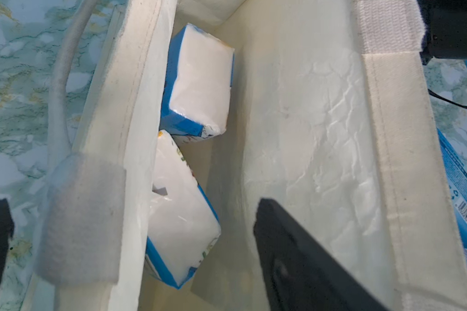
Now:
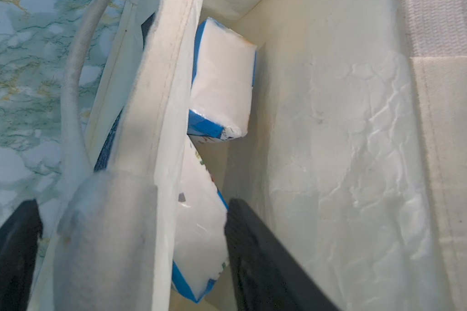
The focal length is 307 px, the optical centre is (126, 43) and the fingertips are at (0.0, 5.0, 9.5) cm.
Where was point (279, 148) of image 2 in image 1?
[252, 142]
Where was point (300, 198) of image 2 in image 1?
[271, 187]
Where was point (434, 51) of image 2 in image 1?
[382, 48]
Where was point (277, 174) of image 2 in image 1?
[251, 167]
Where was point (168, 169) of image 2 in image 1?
[139, 157]
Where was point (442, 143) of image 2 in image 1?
[389, 130]
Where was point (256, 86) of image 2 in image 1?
[235, 87]
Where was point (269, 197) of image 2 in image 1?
[244, 188]
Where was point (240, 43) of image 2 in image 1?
[219, 47]
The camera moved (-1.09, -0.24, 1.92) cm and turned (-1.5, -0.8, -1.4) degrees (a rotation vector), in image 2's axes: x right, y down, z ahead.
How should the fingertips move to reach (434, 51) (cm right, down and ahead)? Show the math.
In image 1: (382, 48)
Lens distortion: small
Without the rotation = (382, 48) rotated by (1.5, 0.8, 1.4) degrees = (389, 46)
Parallax in x = 389 - 434 = -45 px
Pixels from centre = 389 - 126 = 263 px
Depth = (focal length × move right - pixels from centre × move ahead) / parallax = (307 × (-1.09) - 263 × 1.92) / (-45) = (-334.63 - 504.96) / (-45) = -839.59 / (-45) = 18.7 cm
Right of the camera = (x - centre x) × depth / focal length = (434 - 126) × 18.7 / 307 = 18.8 cm
Down from the camera = (y - centre y) × depth / focal length = (51 - 43) × 18.7 / 307 = 0.5 cm
From the fingertips = (right, down, depth) - fingertips = (18.8, 0.5, 18.7) - (0.0, 5.0, 9.5) = (18.8, -4.5, 9.2) cm
Between the fingers? no
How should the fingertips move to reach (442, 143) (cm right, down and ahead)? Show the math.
In image 1: (389, 130)
Lens distortion: small
Without the rotation = (389, 130) rotated by (1.5, 0.8, 1.4) degrees = (392, 129)
Parallax in x = 392 - 442 = -50 px
Pixels from centre = 392 - 126 = 266 px
Depth = (focal length × move right - pixels from centre × move ahead) / parallax = (307 × (-1.09) - 266 × 1.92) / (-50) = (-334.63 - 510.72) / (-50) = -845.35 / (-50) = 16.9 cm
Right of the camera ≈ 17.4 cm
Down from the camera ≈ 5.3 cm
From the fingertips = (right, down, depth) - fingertips = (17.4, 5.3, 16.9) - (0.0, 5.0, 9.5) = (17.4, 0.3, 7.4) cm
Between the fingers? no
